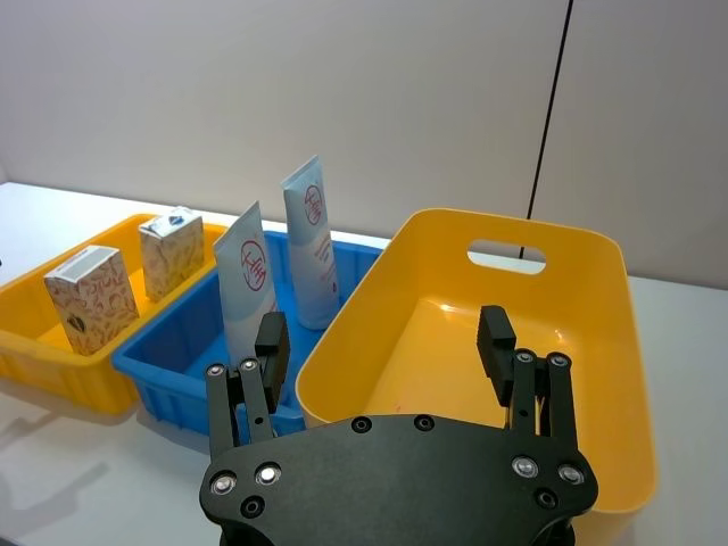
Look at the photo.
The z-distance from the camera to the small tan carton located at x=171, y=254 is forty-six centimetres.
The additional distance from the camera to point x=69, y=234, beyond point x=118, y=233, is fourteen centimetres.
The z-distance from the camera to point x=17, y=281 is forty-three centimetres.
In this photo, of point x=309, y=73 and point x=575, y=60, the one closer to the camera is point x=575, y=60.
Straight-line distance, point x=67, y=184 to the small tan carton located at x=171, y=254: forty-eight centimetres.
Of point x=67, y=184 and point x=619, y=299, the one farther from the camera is point x=67, y=184.
